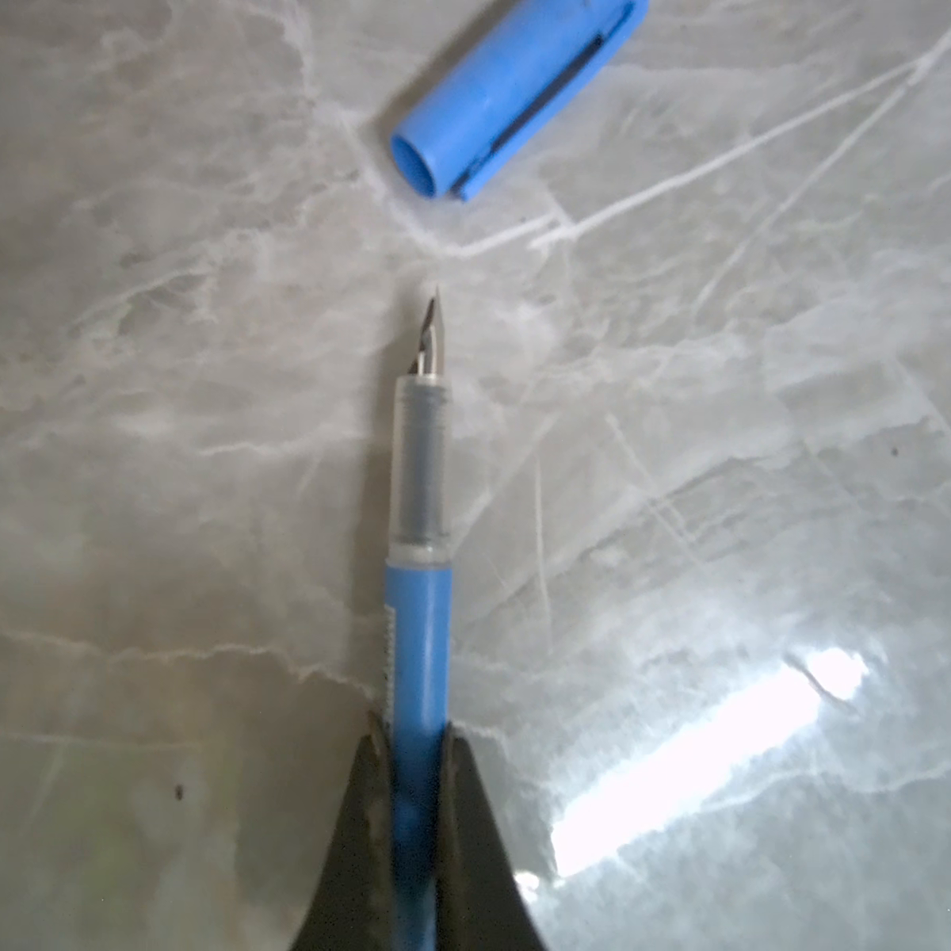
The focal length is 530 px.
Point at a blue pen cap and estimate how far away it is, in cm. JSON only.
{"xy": [513, 92], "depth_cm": 9.3}
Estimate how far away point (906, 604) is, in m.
0.10
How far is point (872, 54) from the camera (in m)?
0.10
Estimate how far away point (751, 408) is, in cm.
10.3
